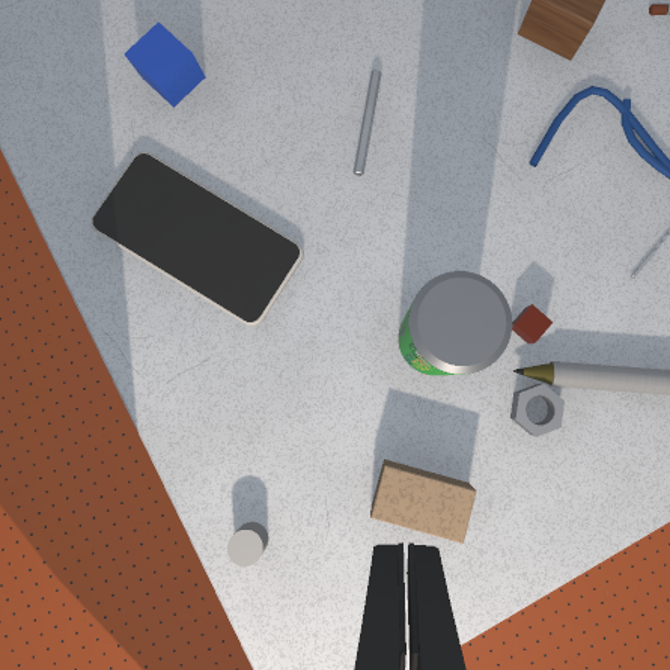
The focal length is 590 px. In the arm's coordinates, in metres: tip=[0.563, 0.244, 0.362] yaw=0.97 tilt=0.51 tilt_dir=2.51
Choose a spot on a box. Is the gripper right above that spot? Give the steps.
Box: at (423, 502)
Spot straight below the gripper: (380, 425)
Error right in the picture ≈ 0.029 m
Error up in the picture ≈ -0.046 m
Picture right, in the arm's axes = (cos(yaw), sin(yaw)) = (cos(0.97), sin(0.97)) = (0.565, 0.825)
Picture up, in the arm's axes = (-sin(yaw), cos(yaw)) = (-0.825, 0.565)
Move = error right × picture right + error up × picture up = 0.029 × (0.565, 0.825) + (-0.046) × (-0.825, 0.565) = (0.054, -0.002) m
New position = tip + move = (0.563, 0.244) + (0.054, -0.002) = (0.617, 0.242) m
Distance to move = √(0.054² + (-0.002)²) = 0.054 m
Lined up (within 0.02 m)? 0.054 ≥ 0.02, so no
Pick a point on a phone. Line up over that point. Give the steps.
Phone: at (197, 238)
Spot straight below the gripper: (380, 425)
Error right in the picture ≈ -0.136 m
Error up in the picture ≈ 0.130 m
Picture right, in the arm's axes = (cos(yaw), sin(yaw)) = (cos(0.97), sin(0.97)) = (0.565, 0.825)
Picture up, in the arm's axes = (-sin(yaw), cos(yaw)) = (-0.825, 0.565)
Move = error right × picture right + error up × picture up = -0.136 × (0.565, 0.825) + 0.130 × (-0.825, 0.565) = (-0.184, -0.039) m
New position = tip + move = (0.563, 0.244) + (-0.184, -0.039) = (0.379, 0.205) m
Distance to move = √((-0.184)² + (-0.039)²) = 0.188 m
Lined up before the move (within 0.02 m)? 0.188 ≥ 0.02, so no
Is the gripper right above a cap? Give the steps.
Cap: at (247, 544)
Spot straight below the gripper: (380, 425)
Error right in the picture ≈ -0.086 m
Error up in the picture ≈ -0.078 m
Picture right, in the arm's axes = (cos(yaw), sin(yaw)) = (cos(0.97), sin(0.97)) = (0.565, 0.825)
Picture up, in the arm's axes = (-sin(yaw), cos(yaw)) = (-0.825, 0.565)
Move = error right × picture right + error up × picture up = -0.086 × (0.565, 0.825) + (-0.078) × (-0.825, 0.565) = (0.016, -0.115) m
New position = tip + move = (0.563, 0.244) + (0.016, -0.115) = (0.579, 0.129) m
Distance to move = √(0.016² + (-0.115)²) = 0.116 m
Lined up (within 0.02 m)? 0.116 ≥ 0.02, so no
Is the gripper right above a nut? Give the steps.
Nut: at (551, 414)
Spot straight below the gripper: (380, 425)
Error right in the picture ≈ 0.119 m
Error up in the picture ≈ 0.012 m
Picture right, in the arm's axes = (cos(yaw), sin(yaw)) = (cos(0.97), sin(0.97)) = (0.565, 0.825)
Picture up, in the arm's axes = (-sin(yaw), cos(yaw)) = (-0.825, 0.565)
Move = error right × picture right + error up × picture up = 0.119 × (0.565, 0.825) + 0.012 × (-0.825, 0.565) = (0.057, 0.105) m
New position = tip + move = (0.563, 0.244) + (0.057, 0.105) = (0.620, 0.349) m
Distance to move = √(0.057² + 0.105²) = 0.119 m
Lined up (within 0.02 m)? 0.119 ≥ 0.02, so no
